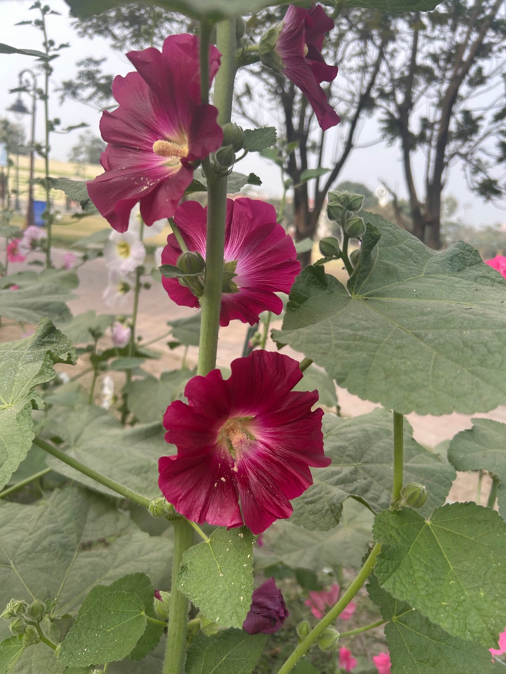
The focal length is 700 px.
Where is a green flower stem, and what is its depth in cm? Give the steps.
Location: (92, 473)
Opposite edges: (33, 439), (148, 505)
Size in the image = √((148 - 33)² + (505 - 439)²) = 133 px
Physical size ≈ 8.0 cm
Distance = focal length · physical size / size in the image = 700 · 8.0 / 133 = 42.1 cm
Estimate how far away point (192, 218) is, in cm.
42.9
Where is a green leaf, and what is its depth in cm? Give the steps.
Location: (366, 469)
Opposite edges: (292, 503), (430, 451)
Size in the image = √((430 - 292)² + (503 - 451)²) = 147 px
Physical size ≈ 10.3 cm
Distance = focal length · physical size / size in the image = 700 · 10.3 / 147 = 49.0 cm
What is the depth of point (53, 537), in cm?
58.8
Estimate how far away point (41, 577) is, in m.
0.558
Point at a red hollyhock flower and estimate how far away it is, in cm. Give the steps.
Location: (155, 132)
Opposite edges: (121, 230), (189, 35)
Size in the image = √((189 - 121)² + (230 - 35)²) = 207 px
Physical size ≈ 11.0 cm
Distance = focal length · physical size / size in the image = 700 · 11.0 / 207 = 37.2 cm
